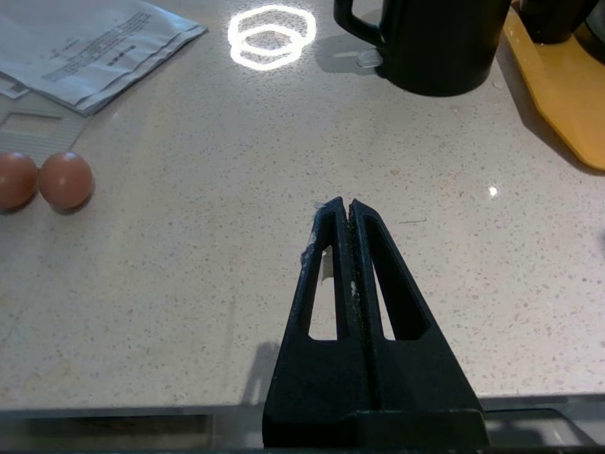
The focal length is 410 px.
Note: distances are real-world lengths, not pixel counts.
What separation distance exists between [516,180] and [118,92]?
1.479 feet

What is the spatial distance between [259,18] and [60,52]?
0.265m

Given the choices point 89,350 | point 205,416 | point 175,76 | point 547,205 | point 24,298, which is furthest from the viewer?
point 175,76

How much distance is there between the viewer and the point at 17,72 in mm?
504

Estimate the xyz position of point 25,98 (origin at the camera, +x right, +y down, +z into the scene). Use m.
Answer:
(-0.328, -0.152, 0.482)

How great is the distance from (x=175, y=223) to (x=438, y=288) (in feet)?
0.790

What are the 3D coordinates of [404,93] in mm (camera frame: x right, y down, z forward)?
(117, -153, 467)

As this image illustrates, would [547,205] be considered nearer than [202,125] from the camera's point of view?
Yes

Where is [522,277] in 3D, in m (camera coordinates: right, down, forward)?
(0.182, 0.041, 0.333)

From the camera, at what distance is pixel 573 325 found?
1.015 feet

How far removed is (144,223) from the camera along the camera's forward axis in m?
0.382

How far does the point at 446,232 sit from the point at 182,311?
23.7 centimetres

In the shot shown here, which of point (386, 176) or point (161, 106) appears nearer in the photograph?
point (386, 176)

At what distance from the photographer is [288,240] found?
1.194 feet

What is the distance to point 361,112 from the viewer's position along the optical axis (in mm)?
453

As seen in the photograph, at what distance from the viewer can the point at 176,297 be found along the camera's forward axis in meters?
0.340

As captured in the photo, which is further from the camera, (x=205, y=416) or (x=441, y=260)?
(x=441, y=260)

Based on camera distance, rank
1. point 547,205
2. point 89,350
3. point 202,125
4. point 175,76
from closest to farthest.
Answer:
1. point 89,350
2. point 547,205
3. point 202,125
4. point 175,76

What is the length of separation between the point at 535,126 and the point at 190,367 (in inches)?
16.24

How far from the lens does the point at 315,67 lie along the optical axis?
1.645 ft

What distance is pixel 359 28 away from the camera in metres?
0.432

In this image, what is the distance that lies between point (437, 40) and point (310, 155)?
6.86 inches

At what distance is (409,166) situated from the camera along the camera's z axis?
40.6 centimetres
